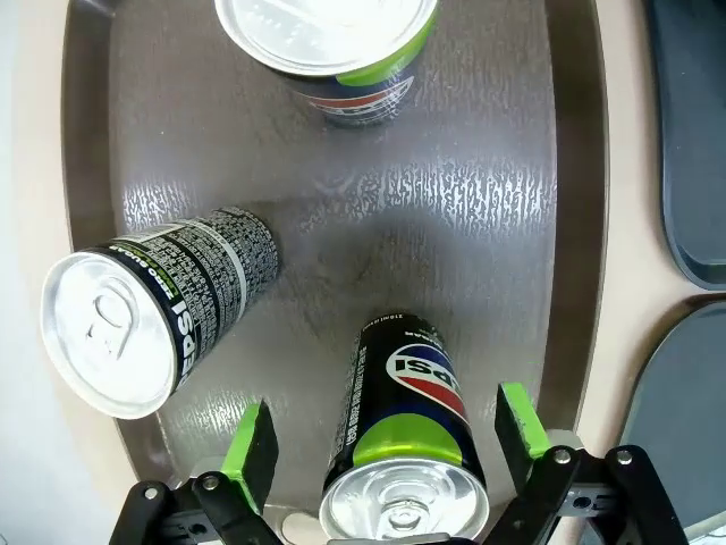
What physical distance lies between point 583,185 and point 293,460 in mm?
239

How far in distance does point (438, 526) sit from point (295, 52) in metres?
0.132

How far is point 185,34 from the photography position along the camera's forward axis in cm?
17.4

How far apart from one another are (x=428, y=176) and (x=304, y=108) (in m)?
0.070

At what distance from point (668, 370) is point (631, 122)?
0.538 feet

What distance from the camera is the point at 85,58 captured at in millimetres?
164

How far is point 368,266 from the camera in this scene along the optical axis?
0.210m

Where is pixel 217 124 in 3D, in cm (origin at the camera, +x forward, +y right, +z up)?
(18.9, -8.0, 8.8)

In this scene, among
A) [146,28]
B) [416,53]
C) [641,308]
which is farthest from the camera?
[641,308]

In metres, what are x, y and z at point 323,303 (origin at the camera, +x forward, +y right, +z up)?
(0.218, -0.025, -0.005)

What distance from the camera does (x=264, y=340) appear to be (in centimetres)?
22.6

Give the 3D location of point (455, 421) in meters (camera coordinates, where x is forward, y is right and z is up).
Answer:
(0.125, 0.027, -0.041)

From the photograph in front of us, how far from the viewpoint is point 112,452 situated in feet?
0.885

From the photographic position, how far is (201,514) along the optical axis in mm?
85

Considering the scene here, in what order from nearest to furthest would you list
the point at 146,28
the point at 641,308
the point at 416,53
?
the point at 416,53 < the point at 146,28 < the point at 641,308

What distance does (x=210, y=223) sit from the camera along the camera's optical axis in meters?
0.154

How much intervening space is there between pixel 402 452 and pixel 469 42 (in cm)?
18.5

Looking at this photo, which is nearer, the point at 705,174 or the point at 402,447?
the point at 402,447

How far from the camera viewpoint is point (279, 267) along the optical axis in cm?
21.3

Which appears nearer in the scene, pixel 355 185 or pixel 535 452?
pixel 535 452

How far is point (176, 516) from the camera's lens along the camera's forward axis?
0.084 m

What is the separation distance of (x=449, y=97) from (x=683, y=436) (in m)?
0.301

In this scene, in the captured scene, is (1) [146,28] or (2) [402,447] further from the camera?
(1) [146,28]
